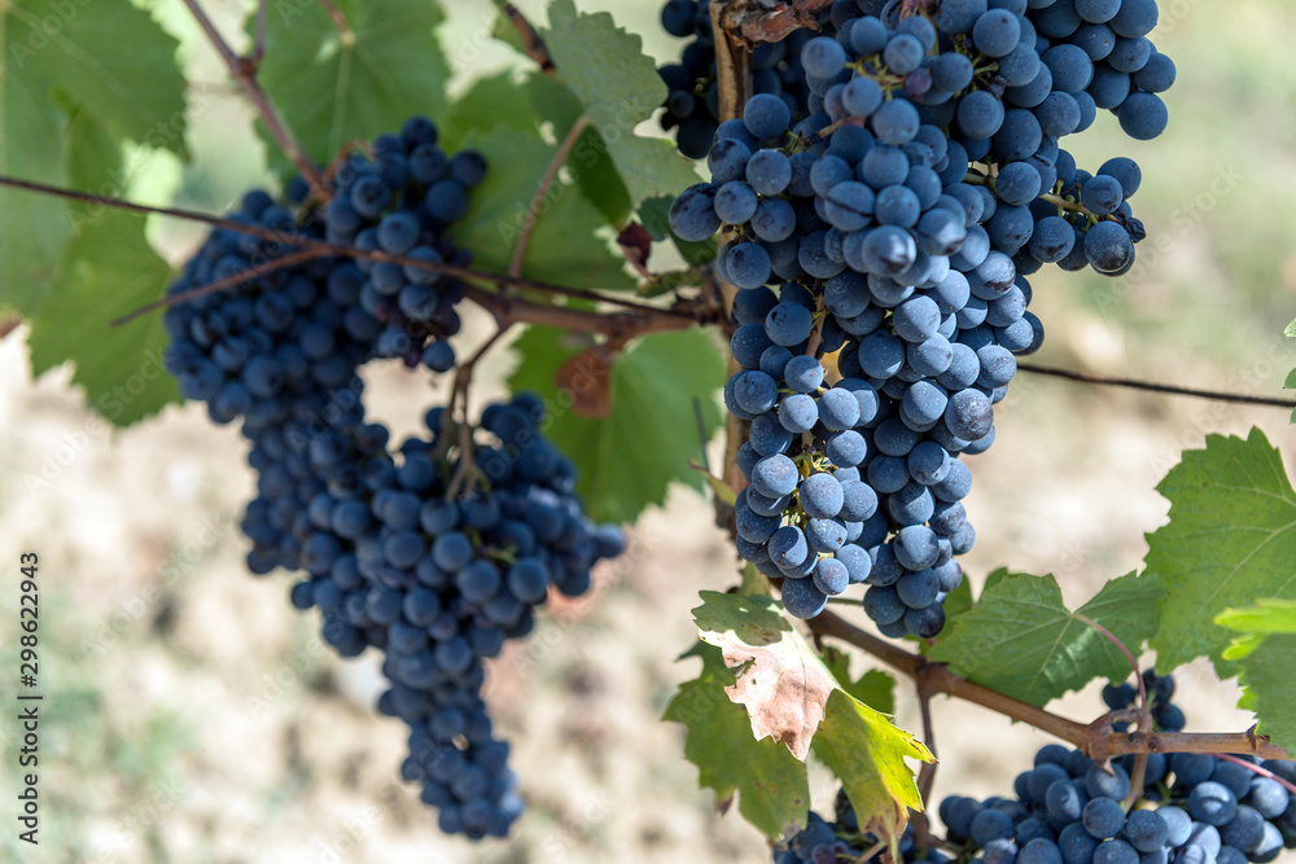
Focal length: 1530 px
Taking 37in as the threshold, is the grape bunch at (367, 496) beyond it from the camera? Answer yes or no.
No.
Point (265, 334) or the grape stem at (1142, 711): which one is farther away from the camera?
Point (265, 334).
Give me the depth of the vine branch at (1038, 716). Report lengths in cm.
40.6cm.
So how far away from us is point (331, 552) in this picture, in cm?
50.8cm.
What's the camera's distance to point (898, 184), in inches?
13.2in.
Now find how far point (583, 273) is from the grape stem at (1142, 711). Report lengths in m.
0.220m.
